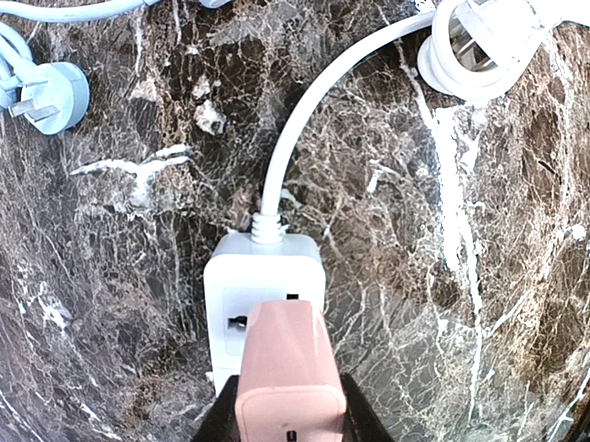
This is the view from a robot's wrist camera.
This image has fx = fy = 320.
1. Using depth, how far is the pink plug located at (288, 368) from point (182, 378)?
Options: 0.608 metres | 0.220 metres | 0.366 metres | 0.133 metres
0.133 metres
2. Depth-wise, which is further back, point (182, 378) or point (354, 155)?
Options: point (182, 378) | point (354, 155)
point (182, 378)
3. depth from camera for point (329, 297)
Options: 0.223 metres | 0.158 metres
0.158 metres
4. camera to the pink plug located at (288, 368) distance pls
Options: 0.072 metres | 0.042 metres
0.072 metres
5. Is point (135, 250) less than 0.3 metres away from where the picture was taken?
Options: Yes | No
Yes
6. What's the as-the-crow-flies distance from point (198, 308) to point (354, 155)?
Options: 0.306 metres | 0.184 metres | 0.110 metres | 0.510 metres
0.110 metres
